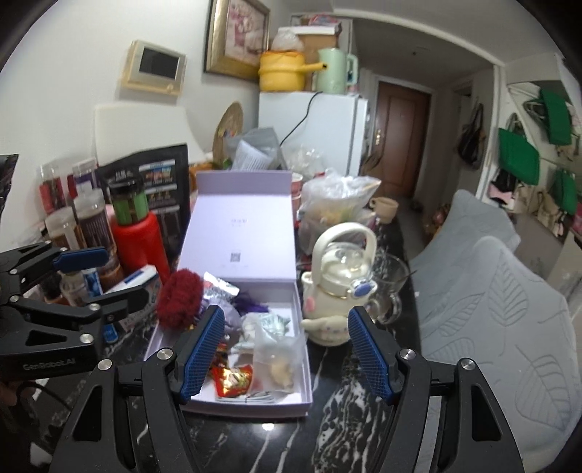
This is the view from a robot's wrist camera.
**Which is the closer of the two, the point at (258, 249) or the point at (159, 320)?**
The point at (159, 320)

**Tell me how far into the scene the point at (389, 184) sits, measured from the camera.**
Around 3.510 meters

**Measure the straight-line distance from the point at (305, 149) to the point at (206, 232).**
Around 0.486 meters

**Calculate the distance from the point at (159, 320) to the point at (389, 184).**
Around 3.974 meters

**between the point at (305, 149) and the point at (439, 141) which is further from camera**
The point at (439, 141)

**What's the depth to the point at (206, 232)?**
Around 0.435 meters

